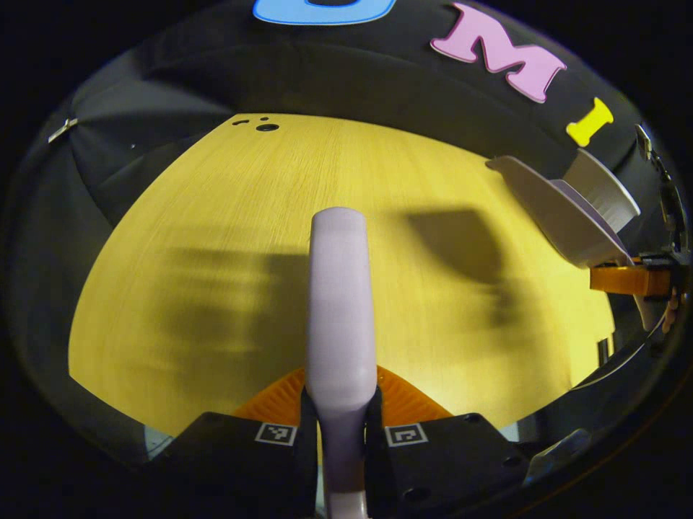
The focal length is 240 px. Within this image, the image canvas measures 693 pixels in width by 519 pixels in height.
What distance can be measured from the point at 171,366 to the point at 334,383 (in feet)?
0.50

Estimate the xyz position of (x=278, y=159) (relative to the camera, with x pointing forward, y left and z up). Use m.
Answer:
(0.308, 0.102, 0.172)

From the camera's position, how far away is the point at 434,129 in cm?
45.9

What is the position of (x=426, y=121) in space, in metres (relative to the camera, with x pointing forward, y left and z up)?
(0.440, -0.195, 0.378)

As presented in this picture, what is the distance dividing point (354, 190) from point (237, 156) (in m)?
0.20

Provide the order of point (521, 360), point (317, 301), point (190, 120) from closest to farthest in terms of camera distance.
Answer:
point (317, 301) < point (521, 360) < point (190, 120)

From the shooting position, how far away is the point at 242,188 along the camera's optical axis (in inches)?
10.27

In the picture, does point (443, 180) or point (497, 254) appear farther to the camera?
point (443, 180)

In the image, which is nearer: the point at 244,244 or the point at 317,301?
the point at 317,301

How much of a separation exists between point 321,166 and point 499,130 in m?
0.50

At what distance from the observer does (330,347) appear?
0.10 meters

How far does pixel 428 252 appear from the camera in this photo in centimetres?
25.6

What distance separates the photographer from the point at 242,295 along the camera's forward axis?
18.9 cm

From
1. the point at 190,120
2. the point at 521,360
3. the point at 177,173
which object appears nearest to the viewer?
the point at 521,360

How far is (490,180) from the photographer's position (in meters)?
0.43

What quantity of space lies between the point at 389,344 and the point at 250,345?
118mm

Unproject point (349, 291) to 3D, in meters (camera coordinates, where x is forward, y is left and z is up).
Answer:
(0.120, -0.001, -0.019)

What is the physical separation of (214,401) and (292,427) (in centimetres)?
12.2

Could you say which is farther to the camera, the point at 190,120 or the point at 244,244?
the point at 190,120

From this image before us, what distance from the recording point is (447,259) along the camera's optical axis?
0.26 meters

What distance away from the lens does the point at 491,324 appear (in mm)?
218

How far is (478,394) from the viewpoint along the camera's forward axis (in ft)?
0.54

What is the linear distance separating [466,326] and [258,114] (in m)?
0.62
